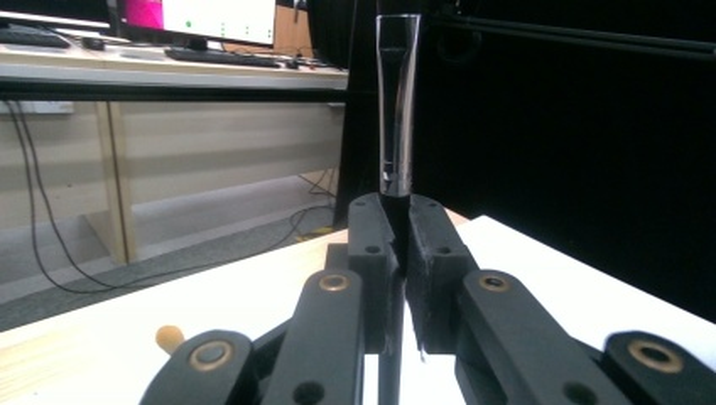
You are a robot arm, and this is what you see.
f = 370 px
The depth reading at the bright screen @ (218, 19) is 1.51 m.
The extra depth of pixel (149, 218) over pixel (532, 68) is 0.45 m.
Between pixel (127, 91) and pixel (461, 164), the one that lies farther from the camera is pixel (461, 164).
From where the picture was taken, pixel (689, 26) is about 0.86 m away.
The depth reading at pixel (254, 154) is 1.61 m.
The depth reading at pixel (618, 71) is 0.97 m.
